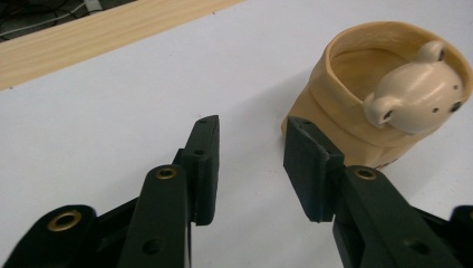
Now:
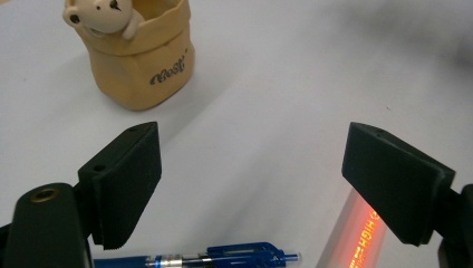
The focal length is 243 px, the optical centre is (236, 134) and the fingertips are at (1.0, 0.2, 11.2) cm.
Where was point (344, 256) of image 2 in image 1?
out of view
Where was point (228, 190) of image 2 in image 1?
out of view
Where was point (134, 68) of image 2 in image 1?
[375, 156]
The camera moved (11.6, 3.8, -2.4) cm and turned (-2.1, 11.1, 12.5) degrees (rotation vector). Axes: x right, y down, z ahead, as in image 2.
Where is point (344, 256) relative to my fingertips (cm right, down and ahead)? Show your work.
Same point in image 1: out of view, so can't triangulate
Depth by eye ~ 16.4 cm
Right of the camera = (x - centre x) * depth / focal length = (344 - 236) * 16.4 / 243 = 7.3 cm
Down from the camera = (y - centre y) * depth / focal length = (256 - 134) * 16.4 / 243 = 8.2 cm
From the fingertips = (right, down, depth) - fingertips = (7.3, 8.2, 16.4) - (1.0, 0.2, 11.2) = (6.3, 8.0, 5.2) cm
Would closing now pinch that exact spot? no
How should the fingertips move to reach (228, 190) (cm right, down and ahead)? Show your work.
Same point in image 1: out of view, so can't triangulate
Depth by eye ~ 17.9 cm
Right of the camera = (x - centre x) * depth / focal length = (228 - 236) * 17.9 / 243 = -0.6 cm
Down from the camera = (y - centre y) * depth / focal length = (190 - 134) * 17.9 / 243 = 4.1 cm
From the fingertips = (right, down, depth) - fingertips = (-0.6, 4.1, 17.9) - (1.0, 0.2, 11.2) = (-1.6, 3.9, 6.7) cm
Would closing now pinch that exact spot? no
